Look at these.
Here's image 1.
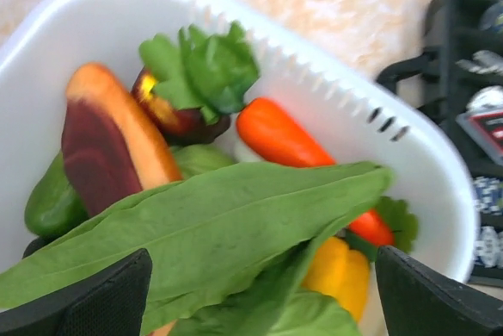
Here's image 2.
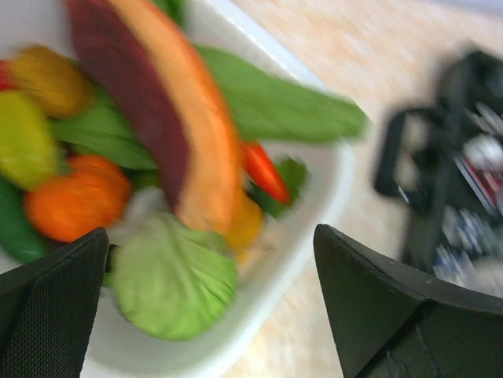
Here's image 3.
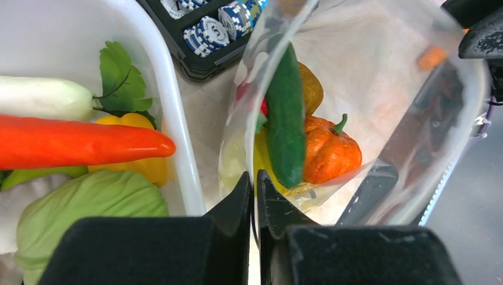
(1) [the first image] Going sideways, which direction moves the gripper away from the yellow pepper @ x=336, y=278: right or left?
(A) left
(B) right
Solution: A
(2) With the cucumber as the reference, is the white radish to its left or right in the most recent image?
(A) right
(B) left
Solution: B
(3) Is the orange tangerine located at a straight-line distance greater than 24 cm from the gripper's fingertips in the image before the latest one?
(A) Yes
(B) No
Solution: B
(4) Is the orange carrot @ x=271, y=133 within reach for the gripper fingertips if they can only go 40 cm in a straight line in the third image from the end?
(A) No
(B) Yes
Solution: B
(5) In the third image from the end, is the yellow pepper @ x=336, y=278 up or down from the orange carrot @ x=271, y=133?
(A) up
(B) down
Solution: B
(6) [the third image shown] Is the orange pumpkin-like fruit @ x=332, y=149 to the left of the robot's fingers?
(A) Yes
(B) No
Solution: B
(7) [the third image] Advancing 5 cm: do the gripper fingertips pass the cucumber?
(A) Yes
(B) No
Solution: B
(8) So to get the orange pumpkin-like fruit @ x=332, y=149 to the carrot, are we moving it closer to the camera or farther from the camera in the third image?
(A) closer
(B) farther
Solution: A
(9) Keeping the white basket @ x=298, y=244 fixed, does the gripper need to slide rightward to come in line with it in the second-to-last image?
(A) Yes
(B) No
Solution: A
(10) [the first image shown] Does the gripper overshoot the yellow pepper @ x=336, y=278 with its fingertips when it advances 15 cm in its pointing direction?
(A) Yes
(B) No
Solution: A
